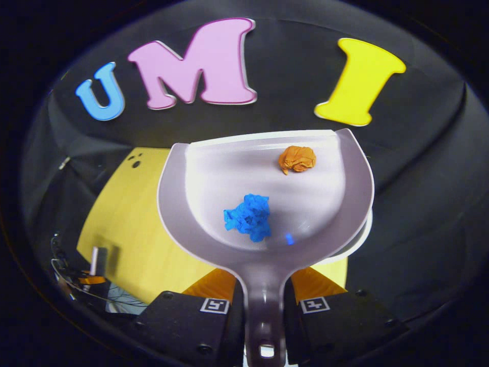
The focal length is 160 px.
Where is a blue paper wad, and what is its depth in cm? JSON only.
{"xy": [248, 217], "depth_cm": 15.3}
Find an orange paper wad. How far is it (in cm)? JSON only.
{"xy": [297, 159], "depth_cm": 15.4}
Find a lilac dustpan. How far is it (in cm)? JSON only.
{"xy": [322, 204], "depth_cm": 14.9}
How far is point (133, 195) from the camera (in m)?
0.37
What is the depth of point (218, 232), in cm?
15.3
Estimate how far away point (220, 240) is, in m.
0.15
